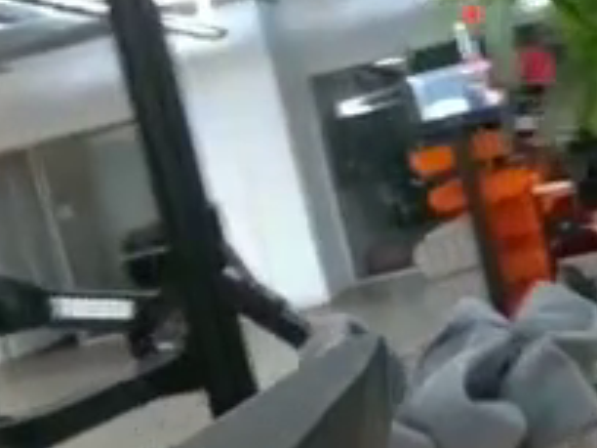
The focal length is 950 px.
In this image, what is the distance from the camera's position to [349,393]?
0.088m

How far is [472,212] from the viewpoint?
9.469ft

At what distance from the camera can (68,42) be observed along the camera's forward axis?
18.371 feet

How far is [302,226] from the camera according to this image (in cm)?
576.0

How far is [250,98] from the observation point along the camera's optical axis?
5776 millimetres

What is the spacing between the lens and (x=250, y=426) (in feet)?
0.269

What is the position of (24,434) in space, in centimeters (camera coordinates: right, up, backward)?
(-23.5, -18.9, -91.7)

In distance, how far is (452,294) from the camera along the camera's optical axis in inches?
117.68

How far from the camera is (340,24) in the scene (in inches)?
222.49

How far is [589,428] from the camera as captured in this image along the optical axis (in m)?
0.555

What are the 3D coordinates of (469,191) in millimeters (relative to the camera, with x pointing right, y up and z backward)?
(538, 100, -2895)
